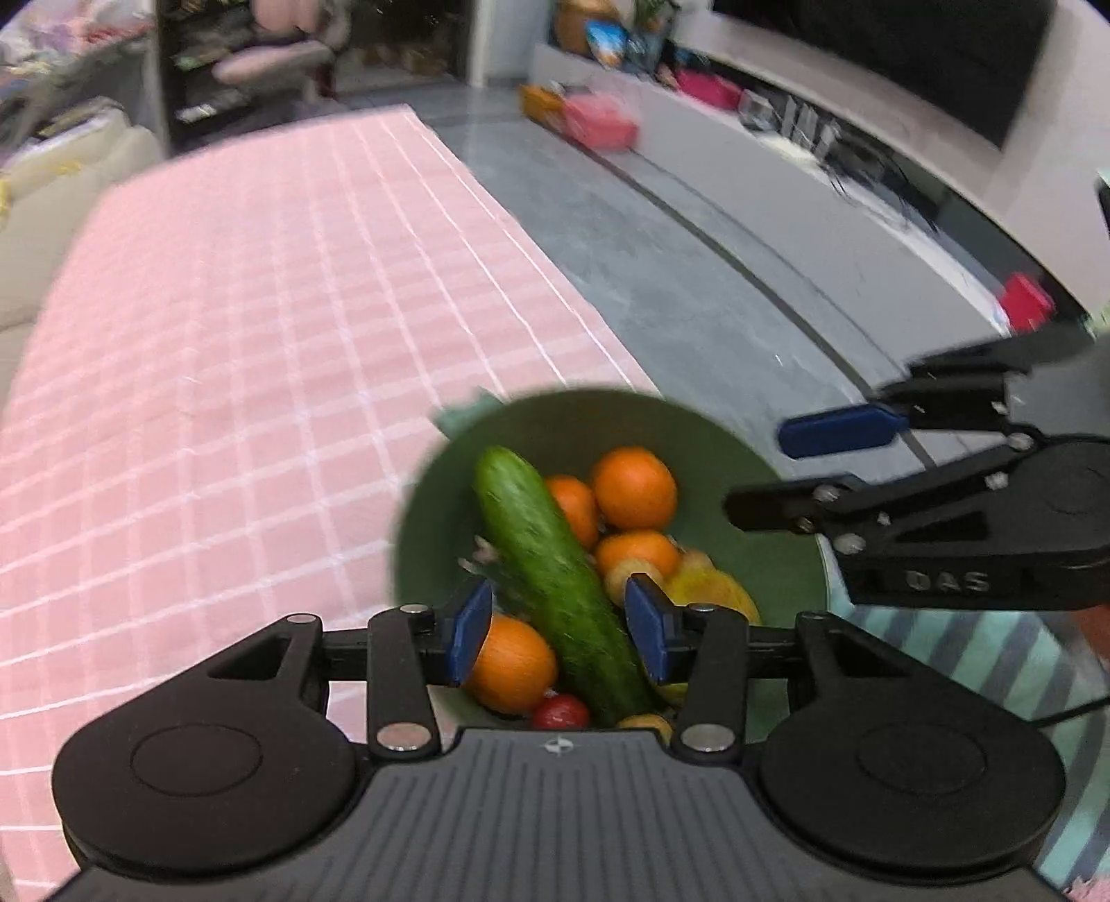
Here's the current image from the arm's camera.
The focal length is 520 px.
The vertical direction in the picture that takes the smoother orange @ (572, 492) to the red fruit @ (560, 712) is down.
In this shot, the vertical image direction of the red fruit @ (560, 712) with respect to the orange fruit @ (633, 486) is down.
